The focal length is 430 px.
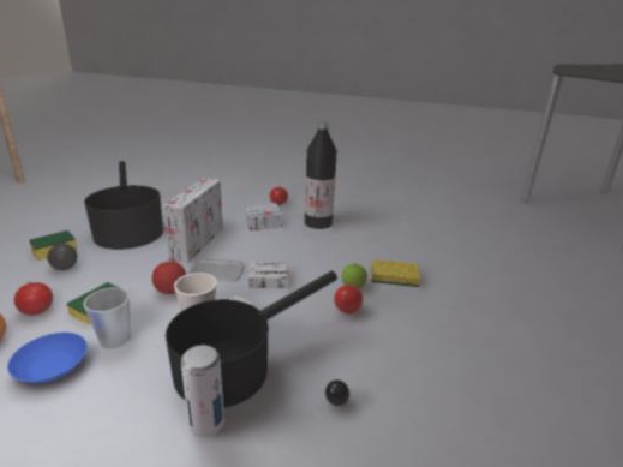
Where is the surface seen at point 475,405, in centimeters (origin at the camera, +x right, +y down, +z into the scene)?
(26.8, 28.0, 71.5)

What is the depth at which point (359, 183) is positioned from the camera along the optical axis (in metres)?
1.710

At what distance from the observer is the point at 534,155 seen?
4.897ft

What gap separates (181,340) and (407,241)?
0.724 meters

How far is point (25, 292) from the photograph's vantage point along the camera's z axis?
84.0 cm

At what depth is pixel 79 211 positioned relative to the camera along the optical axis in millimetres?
1359

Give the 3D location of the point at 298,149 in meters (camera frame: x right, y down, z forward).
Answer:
(-0.067, -0.421, 2.150)

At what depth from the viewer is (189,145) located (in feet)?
7.055

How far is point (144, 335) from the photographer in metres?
0.831

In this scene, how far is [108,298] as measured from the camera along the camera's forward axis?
0.813 metres

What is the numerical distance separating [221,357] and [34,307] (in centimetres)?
40.6

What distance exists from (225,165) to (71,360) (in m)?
1.238

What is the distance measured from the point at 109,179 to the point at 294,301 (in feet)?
3.932

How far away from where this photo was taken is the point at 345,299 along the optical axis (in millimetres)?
895

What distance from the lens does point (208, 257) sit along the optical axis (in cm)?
112.2

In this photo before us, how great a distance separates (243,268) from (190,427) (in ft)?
1.562

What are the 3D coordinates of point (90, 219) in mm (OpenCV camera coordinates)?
(-590, -39, 1124)
